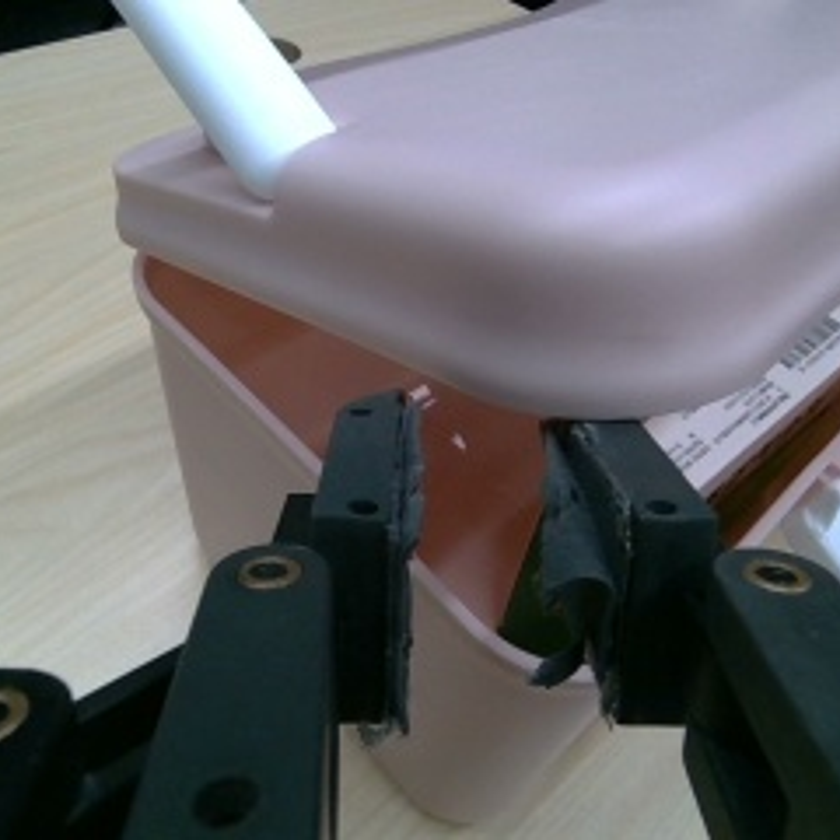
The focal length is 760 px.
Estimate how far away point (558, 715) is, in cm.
15.5
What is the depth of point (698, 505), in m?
0.077
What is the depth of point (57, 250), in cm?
38.0
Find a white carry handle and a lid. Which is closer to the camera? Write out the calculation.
White carry handle: pixel (232, 78), depth ≈ 13.1 cm
Lid: pixel (610, 183), depth ≈ 10.9 cm
Compare the depths: 10.9 < 13.1
Closer: lid
